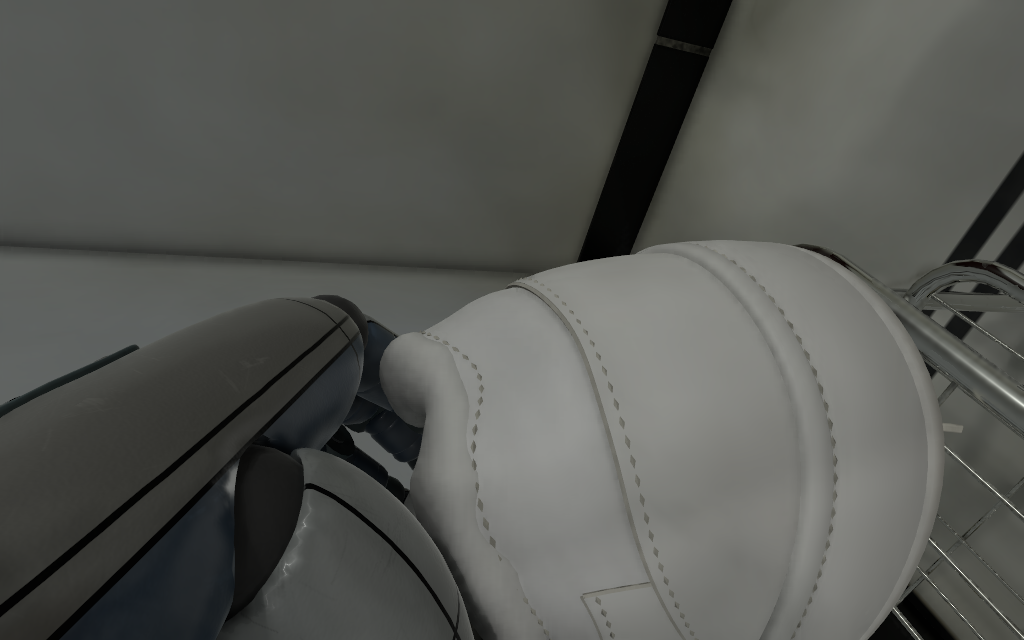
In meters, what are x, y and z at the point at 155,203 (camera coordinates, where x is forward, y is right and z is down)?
(0.830, -0.474, -0.155)

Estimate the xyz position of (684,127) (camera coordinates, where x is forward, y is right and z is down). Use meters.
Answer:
(1.015, 0.280, -0.313)

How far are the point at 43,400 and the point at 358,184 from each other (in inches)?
34.53

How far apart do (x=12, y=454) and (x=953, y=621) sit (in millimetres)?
804

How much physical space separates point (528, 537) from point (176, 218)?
900 millimetres

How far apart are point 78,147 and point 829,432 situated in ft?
2.98

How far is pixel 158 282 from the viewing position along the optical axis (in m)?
0.82

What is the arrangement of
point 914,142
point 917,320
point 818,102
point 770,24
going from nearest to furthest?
point 917,320 → point 914,142 → point 818,102 → point 770,24

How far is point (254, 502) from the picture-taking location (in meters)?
0.07

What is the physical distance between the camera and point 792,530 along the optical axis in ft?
0.34

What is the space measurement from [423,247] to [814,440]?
3.060 feet

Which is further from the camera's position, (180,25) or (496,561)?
(180,25)

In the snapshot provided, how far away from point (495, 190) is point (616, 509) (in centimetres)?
92.1

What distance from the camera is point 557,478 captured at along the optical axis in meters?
0.10

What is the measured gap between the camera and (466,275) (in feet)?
3.42

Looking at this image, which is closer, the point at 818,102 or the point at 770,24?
the point at 818,102

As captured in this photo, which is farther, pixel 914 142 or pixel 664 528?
pixel 914 142

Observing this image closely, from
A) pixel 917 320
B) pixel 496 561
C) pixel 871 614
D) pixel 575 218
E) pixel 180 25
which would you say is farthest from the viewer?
pixel 575 218

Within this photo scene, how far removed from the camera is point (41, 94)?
28.31 inches

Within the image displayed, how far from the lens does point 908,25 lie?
0.68 metres

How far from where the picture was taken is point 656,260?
12.4 cm

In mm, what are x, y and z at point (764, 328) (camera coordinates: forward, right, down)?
(108, 44, 1)

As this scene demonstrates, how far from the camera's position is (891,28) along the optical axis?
2.285ft
